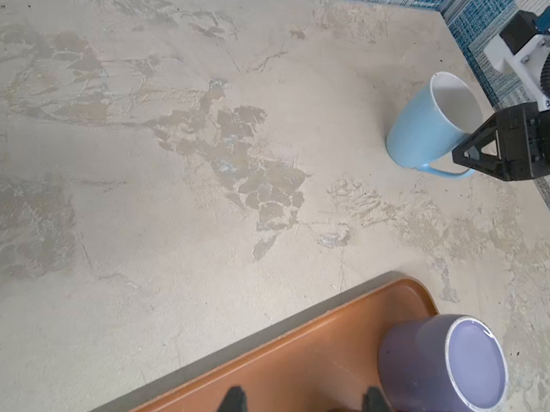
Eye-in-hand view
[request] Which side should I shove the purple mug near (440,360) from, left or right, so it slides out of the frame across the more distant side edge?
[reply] right
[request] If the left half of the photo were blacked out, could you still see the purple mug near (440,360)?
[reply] yes
